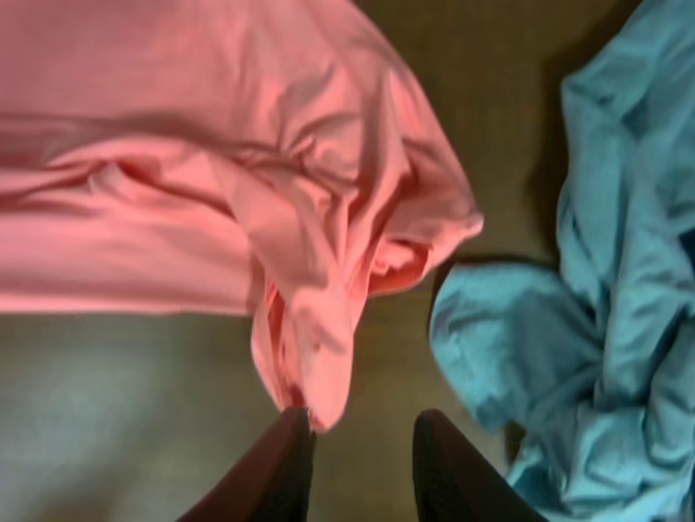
### Going 12 centimeters along the direction the fingers point: short of the pink cloth at [177, 154] still?
yes

### Estimate the left/right move needed to align the gripper with the pink cloth at [177, 154]. Give it in cm.
14.2 centimeters left

### so is the pale grey-blue garment at [572, 353] left of the tool tip or what
no

### Suppose you drive the end effector forward by 12 centimeters. Would you still come up short of the pale grey-blue garment at [572, 353]?
yes

